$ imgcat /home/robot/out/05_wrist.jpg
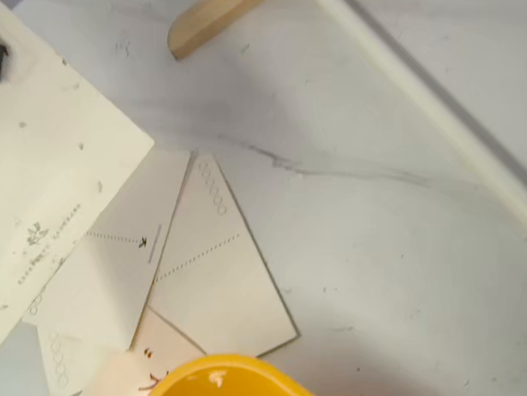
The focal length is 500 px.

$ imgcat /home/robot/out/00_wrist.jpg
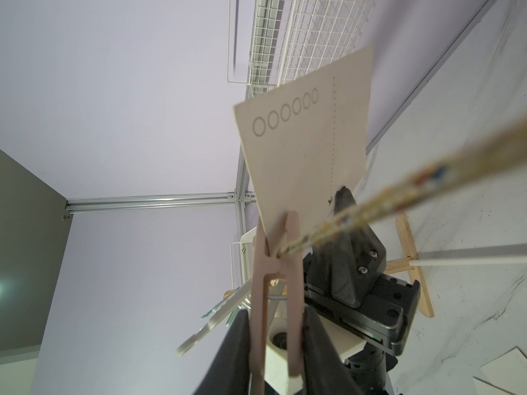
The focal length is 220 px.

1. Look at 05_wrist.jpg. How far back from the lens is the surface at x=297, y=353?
0.293 m.
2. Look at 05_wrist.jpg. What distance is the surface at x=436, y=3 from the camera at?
0.369 m.
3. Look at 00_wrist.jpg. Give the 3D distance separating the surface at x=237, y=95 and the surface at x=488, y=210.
0.517 m.
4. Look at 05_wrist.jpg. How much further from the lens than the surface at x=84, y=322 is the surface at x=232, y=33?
0.082 m.
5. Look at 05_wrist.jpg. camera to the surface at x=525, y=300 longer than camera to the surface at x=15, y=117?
Yep.
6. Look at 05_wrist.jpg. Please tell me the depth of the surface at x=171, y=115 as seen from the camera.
0.394 m.
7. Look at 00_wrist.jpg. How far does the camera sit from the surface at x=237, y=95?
0.470 m.
